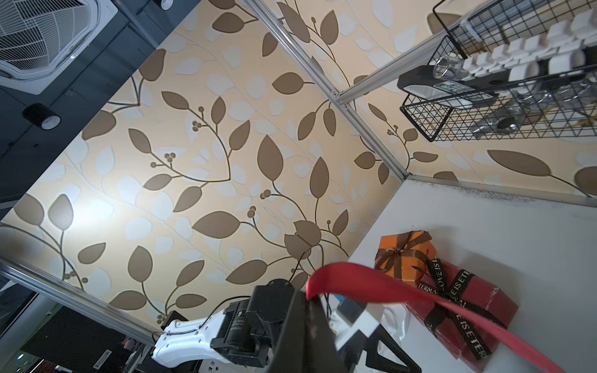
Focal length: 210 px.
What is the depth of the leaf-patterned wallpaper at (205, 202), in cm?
73.1
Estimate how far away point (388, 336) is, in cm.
30.9
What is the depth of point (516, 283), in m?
0.415
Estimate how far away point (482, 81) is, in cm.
22.0
